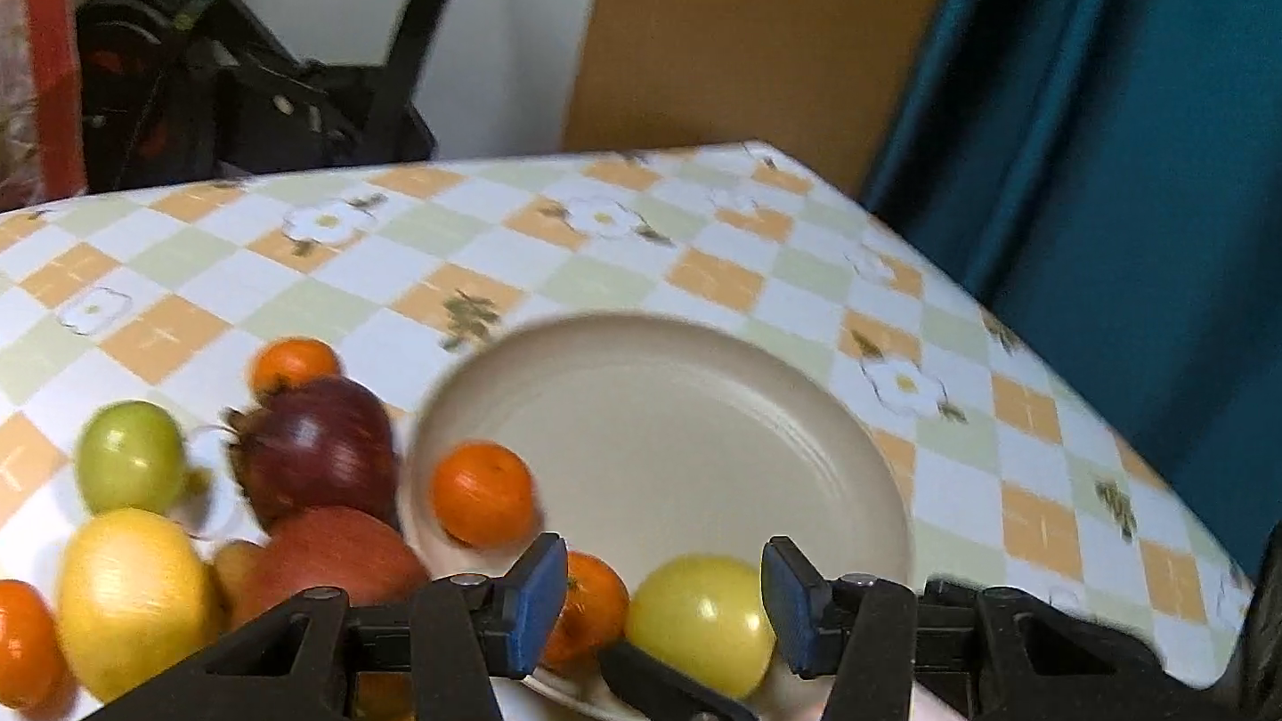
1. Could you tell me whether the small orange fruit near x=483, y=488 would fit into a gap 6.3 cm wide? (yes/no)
Yes.
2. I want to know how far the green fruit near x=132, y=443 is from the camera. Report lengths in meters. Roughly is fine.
0.17 m.
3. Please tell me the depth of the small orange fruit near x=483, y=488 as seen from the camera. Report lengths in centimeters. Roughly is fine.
22 cm.
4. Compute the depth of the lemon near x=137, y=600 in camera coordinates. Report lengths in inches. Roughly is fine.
5 in.
